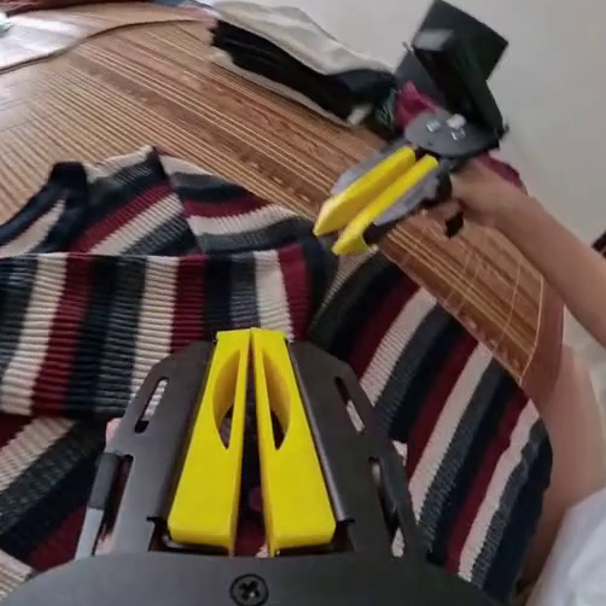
What's the depth of the spot at pixel [505, 566] in this frame?
Around 12.6 in.

Now find how far the spot at pixel [13, 324] is from the spot at pixel [5, 64].
Around 34.2 in.

If I'm looking through this camera, how far away is the spot at pixel [102, 168]?
Around 17.3 in.

which is nearer, the spot at pixel [23, 62] or the spot at pixel [13, 324]
The spot at pixel [13, 324].

Which is farther from the spot the photo was taken from, the spot at pixel [482, 356] or the spot at pixel [115, 199]?
The spot at pixel [482, 356].

The spot at pixel [5, 64] — depth?
Around 21.4 in.

